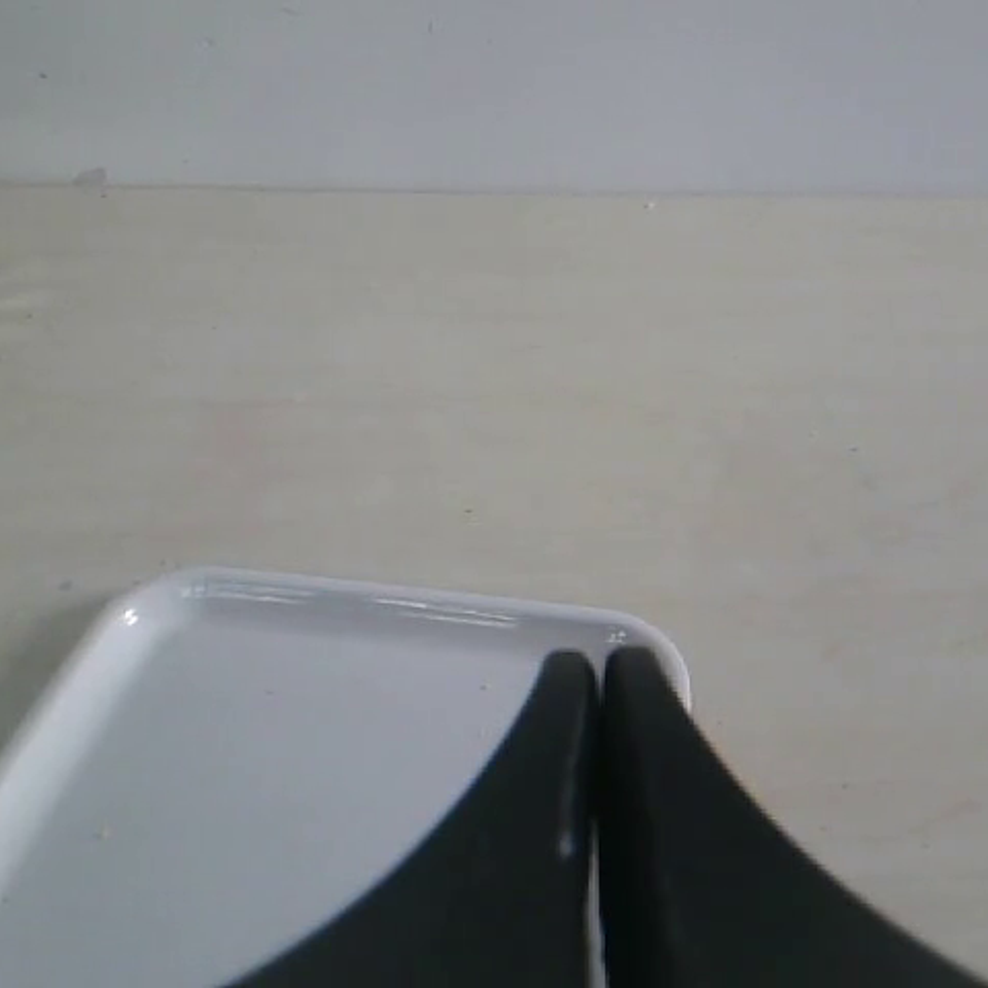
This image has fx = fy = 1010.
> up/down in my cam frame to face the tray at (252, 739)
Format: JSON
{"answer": "down"}
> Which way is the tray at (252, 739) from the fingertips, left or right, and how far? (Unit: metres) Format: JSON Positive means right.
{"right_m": -0.106}
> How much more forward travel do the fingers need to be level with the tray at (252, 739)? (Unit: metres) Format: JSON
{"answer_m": 0.163}
